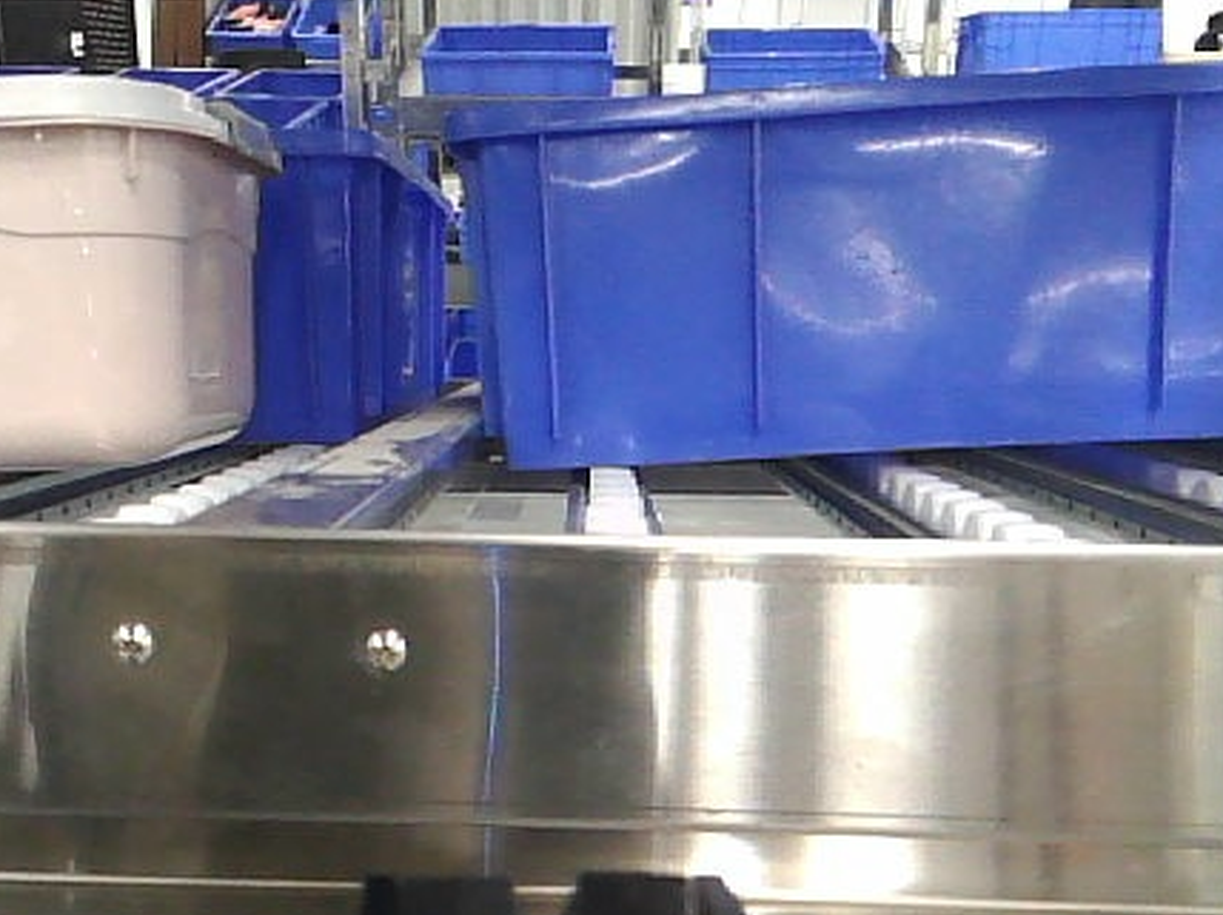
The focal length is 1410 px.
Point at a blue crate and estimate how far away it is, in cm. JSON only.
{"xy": [990, 257], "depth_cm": 63.8}
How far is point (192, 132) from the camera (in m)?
0.566
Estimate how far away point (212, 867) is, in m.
0.333
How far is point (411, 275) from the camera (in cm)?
87.9
